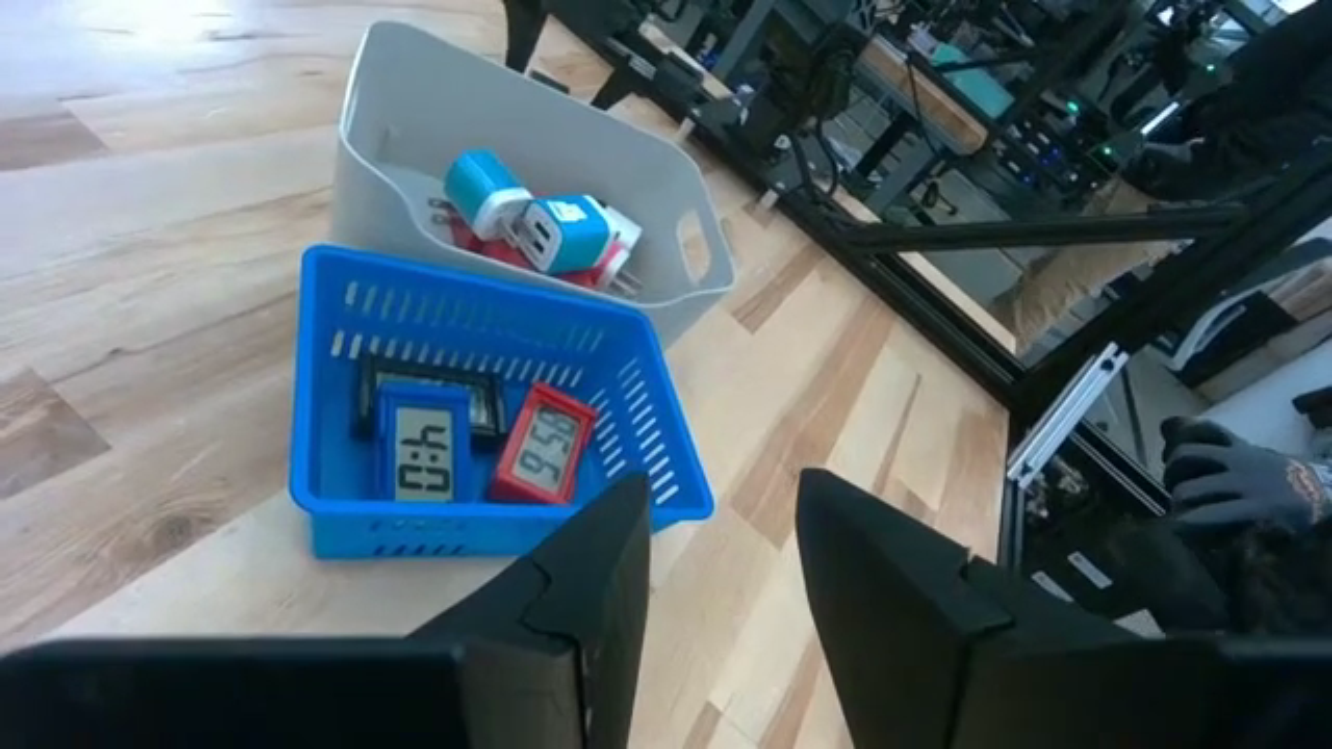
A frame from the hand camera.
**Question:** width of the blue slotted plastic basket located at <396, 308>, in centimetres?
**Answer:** 15.2 centimetres

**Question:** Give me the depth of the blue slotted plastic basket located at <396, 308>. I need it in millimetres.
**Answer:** 279 millimetres

